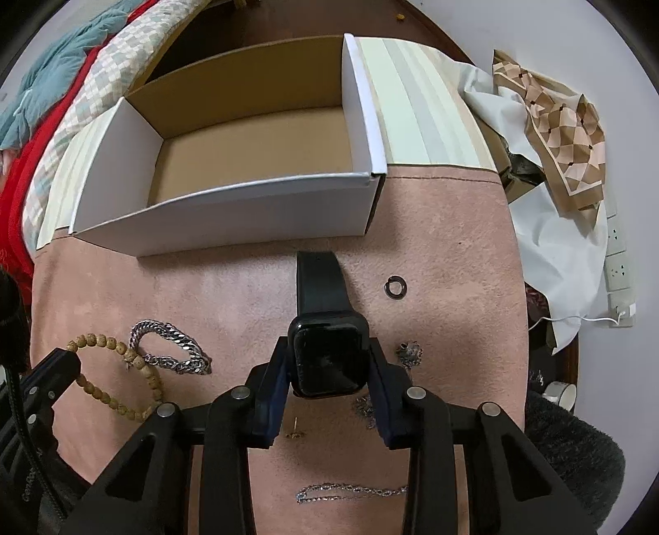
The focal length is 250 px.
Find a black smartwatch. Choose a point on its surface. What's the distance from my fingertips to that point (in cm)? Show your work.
Where the fingertips would meet: pixel (329, 349), depth: about 12.9 cm
Black smartwatch: pixel (328, 335), depth: about 9.9 cm
Ahead = object depth - fingertip depth = 9.9 - 12.9 = -3.0 cm
Right of the fingertips: about -0.1 cm
Down from the fingertips: about -1.5 cm
Total distance = sqrt(ahead^2 + right^2 + down^2) = sqrt((-3.0)^2 + (-0.1)^2 + (-1.5)^2) = 3.4 cm
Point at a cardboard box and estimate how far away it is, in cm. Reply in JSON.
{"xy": [255, 143], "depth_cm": 16.8}
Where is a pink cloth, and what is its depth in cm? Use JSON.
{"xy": [440, 231], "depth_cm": 15.2}
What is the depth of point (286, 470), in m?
0.133
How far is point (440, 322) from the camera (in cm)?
14.4
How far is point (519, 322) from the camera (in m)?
0.140
